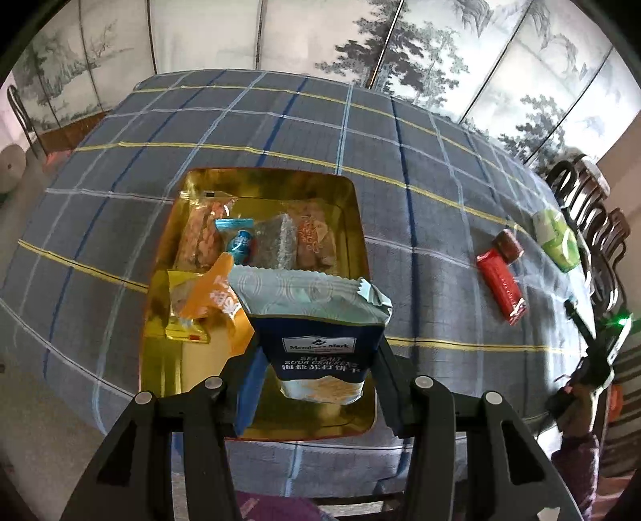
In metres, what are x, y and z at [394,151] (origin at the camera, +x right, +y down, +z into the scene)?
(0.125, -0.204, 0.366)

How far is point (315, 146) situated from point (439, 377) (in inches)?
13.64

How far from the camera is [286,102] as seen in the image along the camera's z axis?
381mm

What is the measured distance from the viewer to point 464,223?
1.077 ft

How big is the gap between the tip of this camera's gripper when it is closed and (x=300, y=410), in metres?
0.107

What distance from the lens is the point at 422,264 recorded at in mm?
278

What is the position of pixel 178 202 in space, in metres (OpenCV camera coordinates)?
(-0.135, -0.068, 0.203)

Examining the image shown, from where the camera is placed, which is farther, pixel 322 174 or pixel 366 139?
pixel 366 139

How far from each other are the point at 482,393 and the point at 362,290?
26.7 cm

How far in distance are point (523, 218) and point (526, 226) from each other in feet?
0.070

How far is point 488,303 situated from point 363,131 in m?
0.340

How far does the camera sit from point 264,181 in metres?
0.244

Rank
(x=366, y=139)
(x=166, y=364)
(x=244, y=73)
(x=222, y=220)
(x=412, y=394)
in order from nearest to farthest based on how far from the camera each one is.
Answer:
(x=412, y=394) → (x=166, y=364) → (x=222, y=220) → (x=366, y=139) → (x=244, y=73)

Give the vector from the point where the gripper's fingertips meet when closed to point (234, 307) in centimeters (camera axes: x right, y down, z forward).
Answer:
(-6.5, -0.8, 4.9)

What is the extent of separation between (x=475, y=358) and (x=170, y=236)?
0.354 metres

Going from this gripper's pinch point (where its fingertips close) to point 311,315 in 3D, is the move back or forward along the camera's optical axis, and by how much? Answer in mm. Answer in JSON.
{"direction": "back", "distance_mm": 48}

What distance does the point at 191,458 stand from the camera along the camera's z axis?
0.139ft

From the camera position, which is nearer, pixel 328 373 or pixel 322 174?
pixel 328 373

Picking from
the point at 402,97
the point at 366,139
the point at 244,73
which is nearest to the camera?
the point at 366,139

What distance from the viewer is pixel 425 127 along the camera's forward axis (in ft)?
1.443

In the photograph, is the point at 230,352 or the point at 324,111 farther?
the point at 324,111

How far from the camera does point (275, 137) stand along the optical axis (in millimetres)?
328

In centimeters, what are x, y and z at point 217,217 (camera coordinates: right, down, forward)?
(-10.2, -5.5, 22.7)

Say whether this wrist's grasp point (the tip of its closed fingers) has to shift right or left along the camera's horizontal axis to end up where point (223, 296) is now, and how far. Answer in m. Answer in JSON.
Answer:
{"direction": "left", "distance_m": 0.073}

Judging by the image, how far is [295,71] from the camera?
0.790 meters

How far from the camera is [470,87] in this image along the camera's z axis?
2.328 feet

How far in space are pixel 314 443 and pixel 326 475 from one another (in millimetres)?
37
